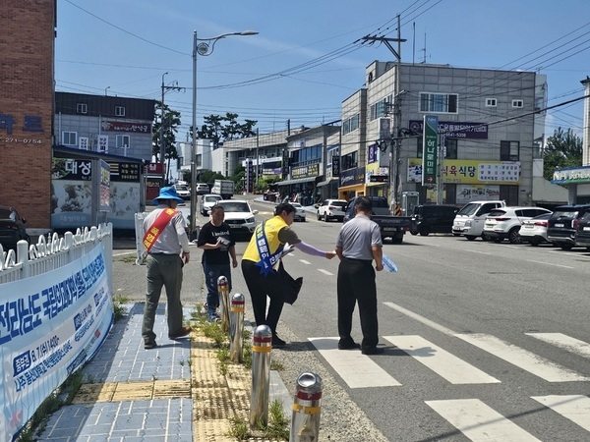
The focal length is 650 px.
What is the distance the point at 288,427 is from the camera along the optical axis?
16.3 ft

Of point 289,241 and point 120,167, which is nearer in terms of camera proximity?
point 289,241

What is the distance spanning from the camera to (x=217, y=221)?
9.59m

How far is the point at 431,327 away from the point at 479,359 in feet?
6.14

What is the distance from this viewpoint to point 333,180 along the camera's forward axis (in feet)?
221

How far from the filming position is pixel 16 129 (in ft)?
78.2

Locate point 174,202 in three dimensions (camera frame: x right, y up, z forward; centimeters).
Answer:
(-145, 22, 786)

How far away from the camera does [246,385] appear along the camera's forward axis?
6.17 metres

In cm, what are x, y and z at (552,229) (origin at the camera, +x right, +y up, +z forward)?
(956, -31, 2422)

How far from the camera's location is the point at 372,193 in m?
55.1

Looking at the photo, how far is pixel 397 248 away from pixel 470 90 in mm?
28273

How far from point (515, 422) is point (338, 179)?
60.6 metres

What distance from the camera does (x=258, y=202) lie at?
244 ft

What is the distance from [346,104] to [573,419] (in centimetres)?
5843

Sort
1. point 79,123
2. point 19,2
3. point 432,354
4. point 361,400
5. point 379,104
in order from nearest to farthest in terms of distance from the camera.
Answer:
point 361,400, point 432,354, point 19,2, point 379,104, point 79,123

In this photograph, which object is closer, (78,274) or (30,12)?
(78,274)

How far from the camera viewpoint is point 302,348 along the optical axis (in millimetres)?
7926

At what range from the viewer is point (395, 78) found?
4750 cm

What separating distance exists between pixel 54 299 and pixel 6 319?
4.28ft

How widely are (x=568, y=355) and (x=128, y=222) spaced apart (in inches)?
924

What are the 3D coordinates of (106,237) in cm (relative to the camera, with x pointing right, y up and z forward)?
(-298, -26, 1031)

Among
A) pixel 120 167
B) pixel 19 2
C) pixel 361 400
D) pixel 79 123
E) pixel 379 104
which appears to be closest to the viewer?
pixel 361 400

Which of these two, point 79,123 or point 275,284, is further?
point 79,123
